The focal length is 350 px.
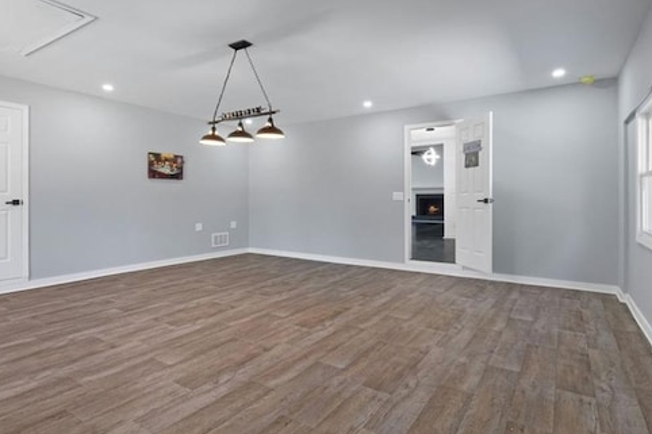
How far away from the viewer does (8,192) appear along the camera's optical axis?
4477 mm

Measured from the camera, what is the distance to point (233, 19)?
2.83 metres

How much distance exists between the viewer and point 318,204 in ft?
21.7

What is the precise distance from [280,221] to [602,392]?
5756 millimetres

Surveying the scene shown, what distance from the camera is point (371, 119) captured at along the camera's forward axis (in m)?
5.94

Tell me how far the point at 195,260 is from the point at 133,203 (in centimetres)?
150

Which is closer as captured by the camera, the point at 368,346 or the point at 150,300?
the point at 368,346

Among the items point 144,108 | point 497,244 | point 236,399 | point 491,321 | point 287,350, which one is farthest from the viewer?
point 144,108

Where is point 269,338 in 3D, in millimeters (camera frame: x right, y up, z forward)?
(-456, -995, 2954)

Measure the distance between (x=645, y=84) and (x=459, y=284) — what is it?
289cm

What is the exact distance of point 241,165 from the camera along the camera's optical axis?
24.1 feet

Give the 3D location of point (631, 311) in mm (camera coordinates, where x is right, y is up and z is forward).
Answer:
(3016, -927, 3432)

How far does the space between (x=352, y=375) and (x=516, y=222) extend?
3500 mm

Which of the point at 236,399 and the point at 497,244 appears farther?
the point at 497,244

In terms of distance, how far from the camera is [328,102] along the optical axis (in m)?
5.30

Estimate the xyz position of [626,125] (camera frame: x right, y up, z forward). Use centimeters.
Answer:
(328, 101, 368)

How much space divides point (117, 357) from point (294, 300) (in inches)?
71.4

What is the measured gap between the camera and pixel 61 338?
3.00 meters

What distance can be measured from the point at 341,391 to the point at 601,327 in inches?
98.9

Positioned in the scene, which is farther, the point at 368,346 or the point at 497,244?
the point at 497,244

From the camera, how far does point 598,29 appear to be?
288 centimetres

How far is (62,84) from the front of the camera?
15.1 feet

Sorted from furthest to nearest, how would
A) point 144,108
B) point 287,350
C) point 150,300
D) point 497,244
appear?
point 144,108 > point 497,244 > point 150,300 > point 287,350
